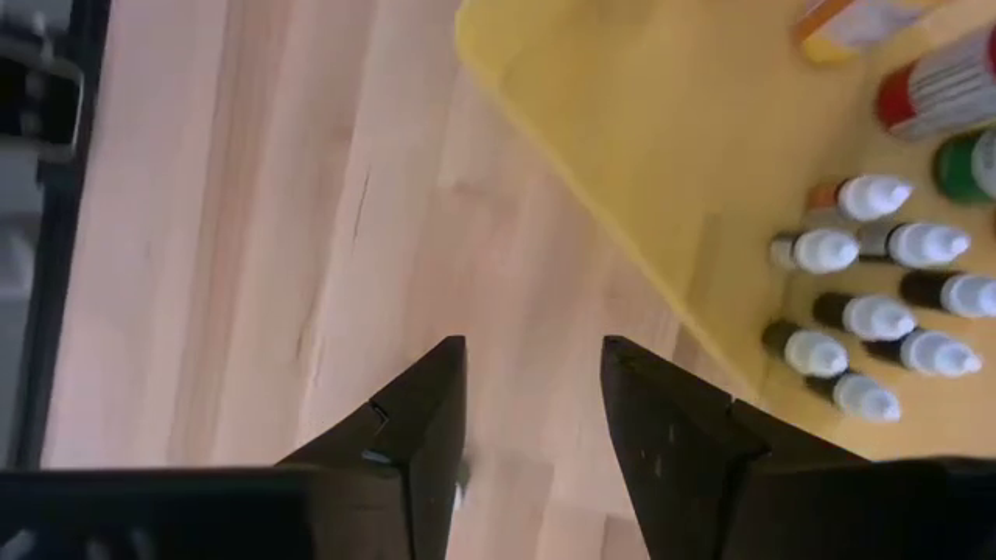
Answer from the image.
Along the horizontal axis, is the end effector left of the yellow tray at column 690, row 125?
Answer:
yes
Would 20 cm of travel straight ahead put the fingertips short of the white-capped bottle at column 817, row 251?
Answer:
no
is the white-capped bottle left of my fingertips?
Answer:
no
